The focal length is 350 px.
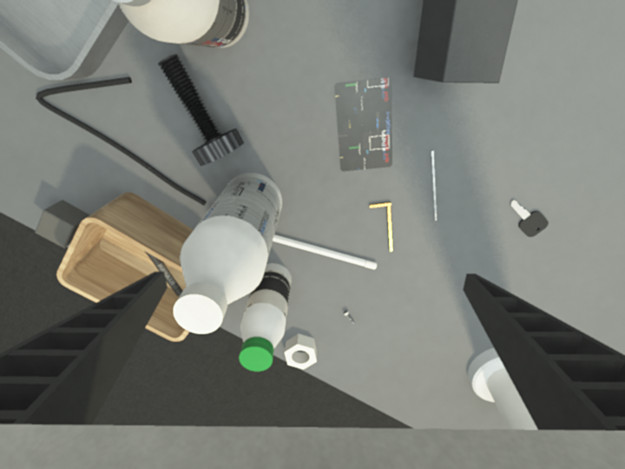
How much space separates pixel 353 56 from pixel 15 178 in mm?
383

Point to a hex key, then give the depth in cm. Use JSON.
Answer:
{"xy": [389, 221], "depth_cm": 39.3}

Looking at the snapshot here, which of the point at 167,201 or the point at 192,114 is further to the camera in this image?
the point at 167,201

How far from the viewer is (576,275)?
424mm

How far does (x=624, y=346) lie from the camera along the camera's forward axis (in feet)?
1.545

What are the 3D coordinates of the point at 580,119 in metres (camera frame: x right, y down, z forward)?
(0.262, -0.113, 0.345)

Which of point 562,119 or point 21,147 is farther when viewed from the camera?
point 21,147

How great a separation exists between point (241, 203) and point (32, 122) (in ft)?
0.817

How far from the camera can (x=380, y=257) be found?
0.419 meters

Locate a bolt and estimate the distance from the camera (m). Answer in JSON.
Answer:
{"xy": [199, 115], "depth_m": 0.322}

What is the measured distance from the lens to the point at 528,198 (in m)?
0.382

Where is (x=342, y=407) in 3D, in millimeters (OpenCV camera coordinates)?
(132, 766, 1558)

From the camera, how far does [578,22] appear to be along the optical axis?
309 millimetres

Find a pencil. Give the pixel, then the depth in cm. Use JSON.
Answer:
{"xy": [325, 252], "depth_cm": 40.9}

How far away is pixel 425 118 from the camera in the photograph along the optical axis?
0.348m

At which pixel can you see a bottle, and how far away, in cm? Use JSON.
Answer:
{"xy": [227, 251], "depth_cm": 24.4}

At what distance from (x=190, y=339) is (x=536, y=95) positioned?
1386mm

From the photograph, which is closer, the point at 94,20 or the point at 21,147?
the point at 94,20

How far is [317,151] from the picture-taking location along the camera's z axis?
36.5 cm

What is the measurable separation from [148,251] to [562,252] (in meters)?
0.455

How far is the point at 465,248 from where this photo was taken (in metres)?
0.411

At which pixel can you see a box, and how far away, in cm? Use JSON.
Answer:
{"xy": [463, 40], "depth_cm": 23.9}

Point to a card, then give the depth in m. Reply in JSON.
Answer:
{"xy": [365, 124], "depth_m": 0.351}
